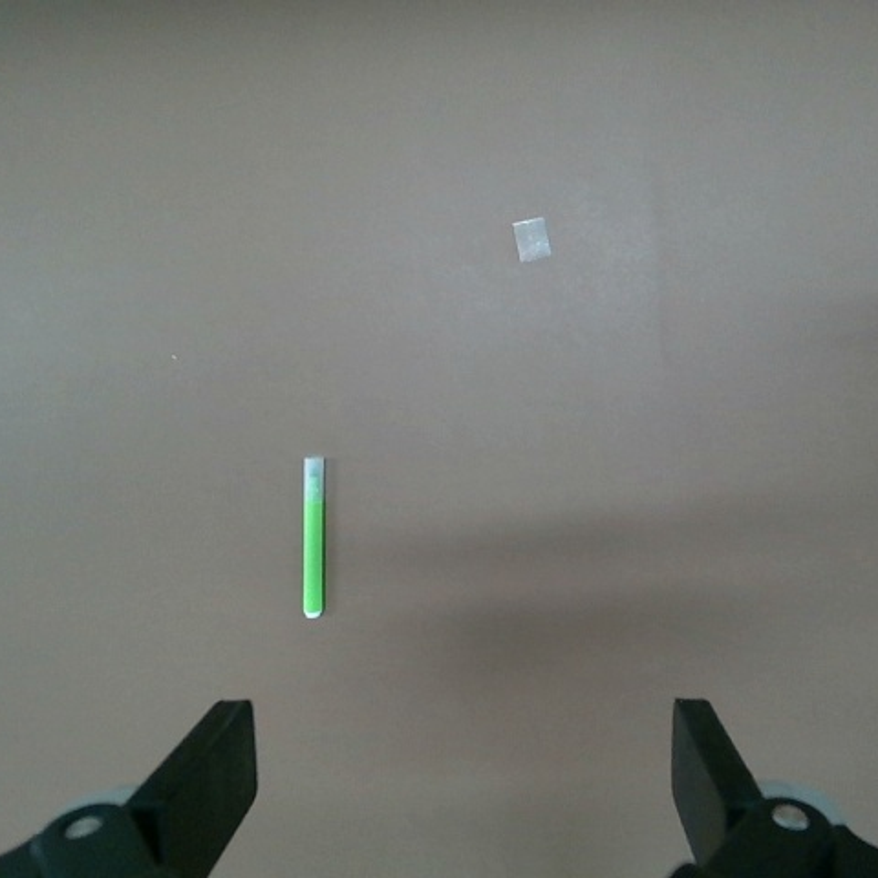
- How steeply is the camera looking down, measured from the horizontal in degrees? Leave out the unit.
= 77
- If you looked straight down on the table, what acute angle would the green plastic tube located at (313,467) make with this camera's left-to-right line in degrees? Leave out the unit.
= 89
